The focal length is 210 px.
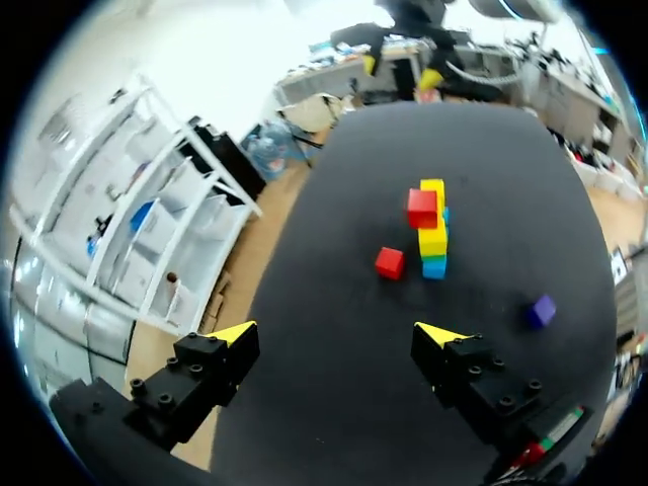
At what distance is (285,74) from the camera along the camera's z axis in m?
2.092

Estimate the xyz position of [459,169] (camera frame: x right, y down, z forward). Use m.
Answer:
(0.244, -0.152, 0.344)

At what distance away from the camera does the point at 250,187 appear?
173.4cm

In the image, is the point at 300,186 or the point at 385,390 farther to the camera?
the point at 300,186

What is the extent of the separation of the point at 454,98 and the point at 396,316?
6.419 ft

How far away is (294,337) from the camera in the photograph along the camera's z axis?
0.293 metres

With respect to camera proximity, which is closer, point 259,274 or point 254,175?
point 259,274

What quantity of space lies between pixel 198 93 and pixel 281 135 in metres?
0.978

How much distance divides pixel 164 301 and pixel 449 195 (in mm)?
1560

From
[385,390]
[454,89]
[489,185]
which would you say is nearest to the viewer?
[385,390]

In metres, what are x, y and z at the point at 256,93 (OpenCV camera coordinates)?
(-0.885, -1.766, 1.860)

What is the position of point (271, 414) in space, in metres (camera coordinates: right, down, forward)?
(-0.092, 0.248, 0.235)

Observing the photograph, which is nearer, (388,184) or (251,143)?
(388,184)

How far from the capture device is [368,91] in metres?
2.340

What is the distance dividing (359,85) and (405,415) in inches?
126.71

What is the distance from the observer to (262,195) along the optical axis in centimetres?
183.2

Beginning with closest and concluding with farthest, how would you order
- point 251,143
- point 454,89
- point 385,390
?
1. point 385,390
2. point 454,89
3. point 251,143

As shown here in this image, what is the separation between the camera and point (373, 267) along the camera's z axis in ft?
1.015

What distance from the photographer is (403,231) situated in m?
0.322

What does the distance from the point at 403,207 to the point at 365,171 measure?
0.135 m

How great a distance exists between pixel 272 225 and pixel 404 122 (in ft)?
4.159

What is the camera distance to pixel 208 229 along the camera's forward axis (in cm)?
129.2

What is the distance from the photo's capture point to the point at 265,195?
1814 mm
